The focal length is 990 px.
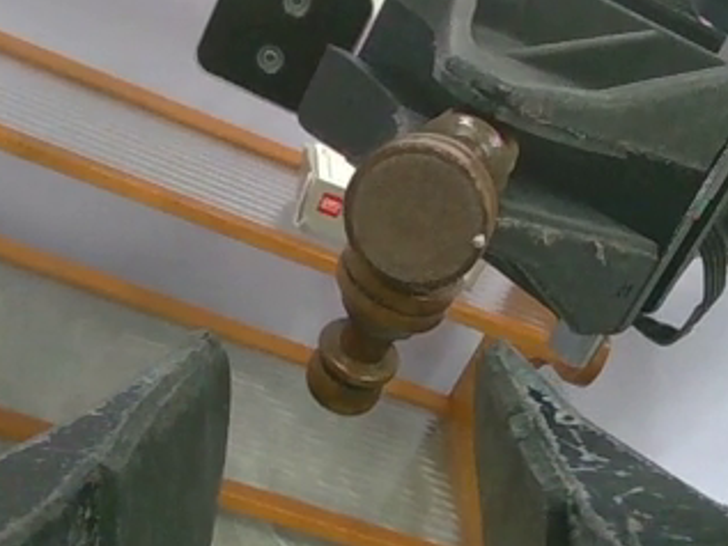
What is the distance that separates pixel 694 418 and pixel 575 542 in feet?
2.47

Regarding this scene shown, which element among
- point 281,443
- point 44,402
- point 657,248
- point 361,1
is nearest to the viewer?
point 657,248

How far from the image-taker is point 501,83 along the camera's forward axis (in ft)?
0.47

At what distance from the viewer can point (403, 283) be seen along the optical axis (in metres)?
0.11

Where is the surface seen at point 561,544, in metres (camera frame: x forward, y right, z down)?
(0.076, 0.015, 0.021)

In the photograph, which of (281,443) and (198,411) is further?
(281,443)

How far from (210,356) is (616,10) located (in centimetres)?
12.5

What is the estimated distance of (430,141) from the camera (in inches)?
4.39

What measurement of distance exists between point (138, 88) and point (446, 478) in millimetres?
328

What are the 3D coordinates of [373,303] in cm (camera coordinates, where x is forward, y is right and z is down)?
(12.0, 0.1, 0.4)

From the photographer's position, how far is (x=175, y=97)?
0.69m

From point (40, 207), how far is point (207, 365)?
0.63 metres

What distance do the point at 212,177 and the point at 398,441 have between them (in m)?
0.24

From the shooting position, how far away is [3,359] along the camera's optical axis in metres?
0.60

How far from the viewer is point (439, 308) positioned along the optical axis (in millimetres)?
120

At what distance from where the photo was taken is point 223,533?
0.55 metres

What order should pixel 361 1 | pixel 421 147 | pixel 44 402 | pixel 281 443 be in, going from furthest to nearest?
pixel 281 443 → pixel 44 402 → pixel 361 1 → pixel 421 147

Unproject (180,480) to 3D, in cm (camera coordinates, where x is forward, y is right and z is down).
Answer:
(10.7, -2.0, 2.2)

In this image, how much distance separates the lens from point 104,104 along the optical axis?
59.9 cm

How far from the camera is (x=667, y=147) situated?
179mm

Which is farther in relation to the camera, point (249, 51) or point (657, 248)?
point (249, 51)

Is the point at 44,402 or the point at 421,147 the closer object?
the point at 421,147

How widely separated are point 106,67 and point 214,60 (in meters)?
0.45
